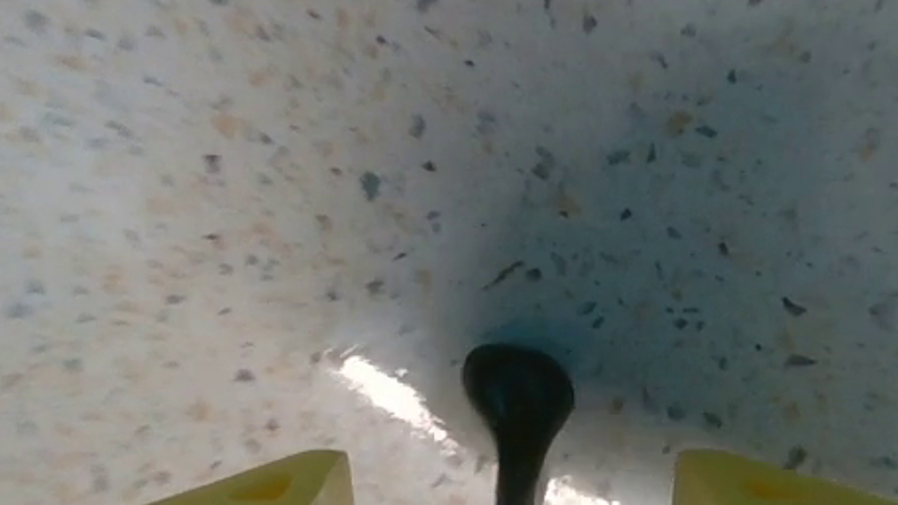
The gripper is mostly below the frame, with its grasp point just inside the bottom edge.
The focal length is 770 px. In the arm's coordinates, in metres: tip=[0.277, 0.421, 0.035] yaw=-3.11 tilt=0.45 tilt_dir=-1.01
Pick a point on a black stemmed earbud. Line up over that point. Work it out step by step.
Black stemmed earbud: pixel (519, 429)
Where the gripper would land: (532, 448)
Error right in the image ≈ -0.002 m
Error up in the image ≈ 0.002 m
Image right, in the arm's axes = (cos(yaw), sin(yaw)) = (cos(-3.11), sin(-3.11)) = (-1.000, -0.032)
Image up, in the arm's axes = (-sin(yaw), cos(yaw)) = (0.032, -1.000)
Move = error right × image right + error up × image up = -0.002 × (-1.000, -0.032) + 0.002 × (0.032, -1.000) = (0.002, -0.002) m
New position = tip + move = (0.277, 0.421) + (0.002, -0.002) = (0.279, 0.419) m
Length of the move = √(0.002² + (-0.002)²) = 0.003 m
Lined up before the move (within 0.02 m)? 0.003 < 0.02, so yes
